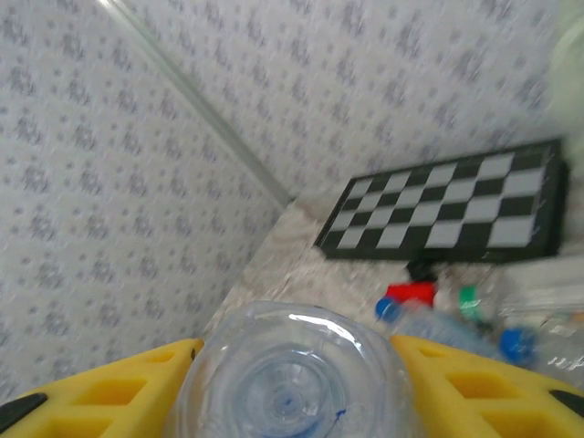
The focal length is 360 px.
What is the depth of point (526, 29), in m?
0.411
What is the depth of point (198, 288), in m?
0.810
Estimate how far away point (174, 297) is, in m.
0.773
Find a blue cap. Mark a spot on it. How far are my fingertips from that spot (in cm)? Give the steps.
Where the fingertips would meet: pixel (297, 354), depth ≈ 9.3 cm
Blue cap: pixel (388, 310), depth ≈ 43.5 cm
Forward = object depth − fingertip depth = 43.5 − 9.3 = 34.2 cm
Right of the fingertips ≈ 11.5 cm
Down from the fingertips ≈ 7.6 cm
Distance = √(forward² + right² + down²) = √(34.2² + 11.5² + 7.6²) = 36.9 cm
